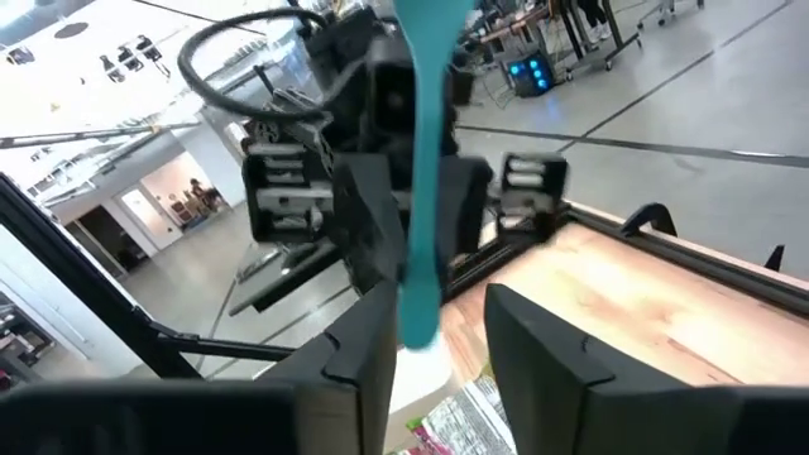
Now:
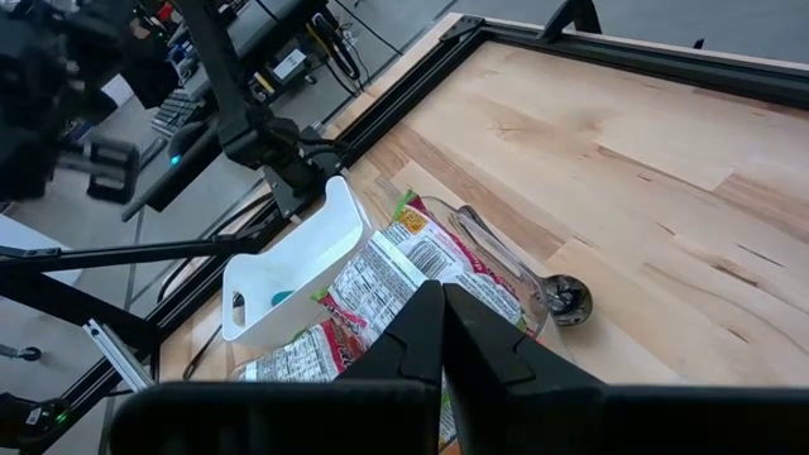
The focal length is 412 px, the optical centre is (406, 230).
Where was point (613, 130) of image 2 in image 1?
[682, 326]
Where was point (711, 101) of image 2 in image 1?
[776, 318]
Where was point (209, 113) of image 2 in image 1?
[320, 236]
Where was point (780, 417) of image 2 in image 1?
on the gripper
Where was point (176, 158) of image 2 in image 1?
[286, 270]
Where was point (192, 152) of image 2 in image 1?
[301, 267]
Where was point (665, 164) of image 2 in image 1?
[732, 368]
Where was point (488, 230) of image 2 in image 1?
hidden
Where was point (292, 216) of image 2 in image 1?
hidden
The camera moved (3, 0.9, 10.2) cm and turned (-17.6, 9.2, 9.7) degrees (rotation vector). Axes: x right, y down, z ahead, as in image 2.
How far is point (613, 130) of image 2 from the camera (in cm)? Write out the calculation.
Match in image 1: (682, 326)
Lens distortion: small
Corrected for the turn = (682, 326) rotated by (17.6, -9.2, -9.7) degrees = (594, 157)
Parallax in y = 157 − 130 = 27 px
Pixels from centre = 157 − 230 = -73 px
Depth = (focal length × move down − pixels from centre × move ahead) / parallax = (412 × 0.9 − (-73) × 10.2) / 27 = (370.8 − (-744.6)) / 27 = 1115.4 / 27 = 41.3 cm
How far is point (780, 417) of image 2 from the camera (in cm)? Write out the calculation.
Match in image 1: it moves with the camera, so can't triangulate
Depth ≈ 3.5 cm
